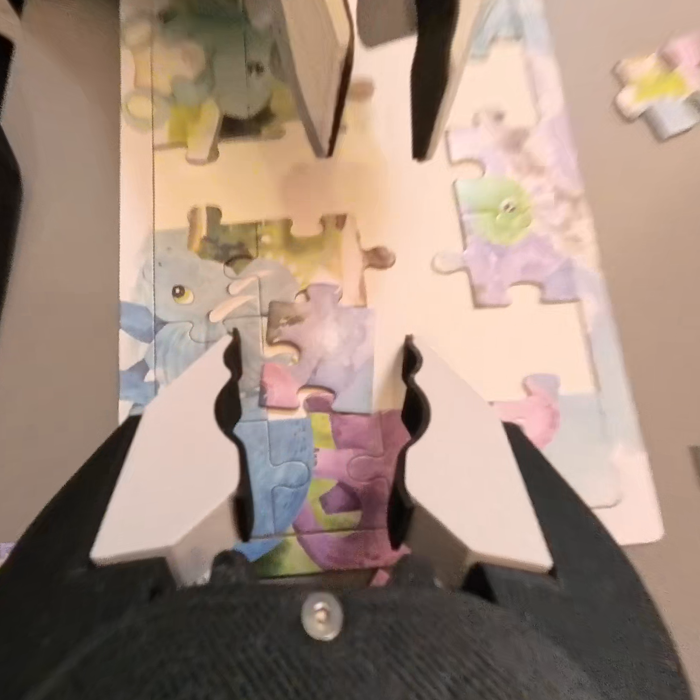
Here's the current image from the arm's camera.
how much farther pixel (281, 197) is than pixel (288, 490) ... 3 cm.
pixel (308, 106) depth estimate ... 10 cm.
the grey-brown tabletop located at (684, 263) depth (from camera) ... 18 cm.
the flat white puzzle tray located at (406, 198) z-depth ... 18 cm.
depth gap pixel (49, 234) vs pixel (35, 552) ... 10 cm.
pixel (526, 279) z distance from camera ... 17 cm.
